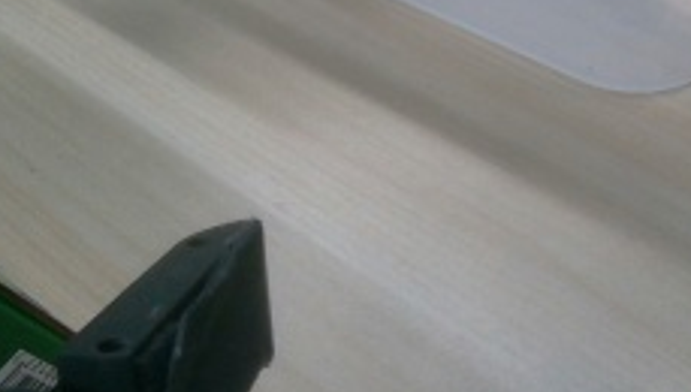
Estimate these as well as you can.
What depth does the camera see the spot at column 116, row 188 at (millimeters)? 180 mm
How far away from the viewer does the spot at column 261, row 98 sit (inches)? 7.4 in
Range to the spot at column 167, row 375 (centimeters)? 6.9 cm
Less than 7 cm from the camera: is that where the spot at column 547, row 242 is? no
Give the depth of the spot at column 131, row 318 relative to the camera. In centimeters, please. 7.2 cm
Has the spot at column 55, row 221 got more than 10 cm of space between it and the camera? yes
